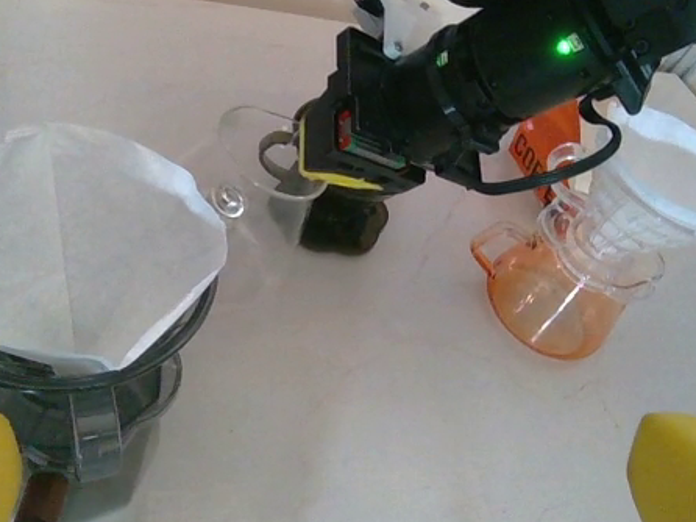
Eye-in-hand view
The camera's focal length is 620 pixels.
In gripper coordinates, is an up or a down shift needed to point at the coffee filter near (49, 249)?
For pointing at the coffee filter near (49, 249), the required vertical shift in the end effector's frame is down.

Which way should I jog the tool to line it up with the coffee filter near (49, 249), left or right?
Left, that's it.

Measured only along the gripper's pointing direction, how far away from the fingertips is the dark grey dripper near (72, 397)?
Something like 8.2 cm.

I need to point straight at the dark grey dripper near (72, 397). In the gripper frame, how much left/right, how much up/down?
Go 8.0 cm to the left and 6.6 cm down.

